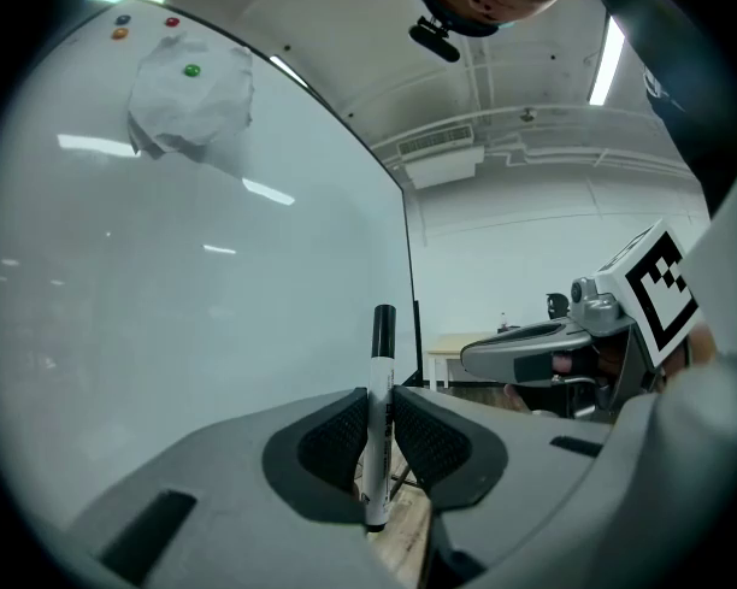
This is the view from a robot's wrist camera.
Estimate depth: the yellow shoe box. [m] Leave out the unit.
No yellow shoe box visible
Find the white whiteboard marker and give the pixel.
[377, 404]
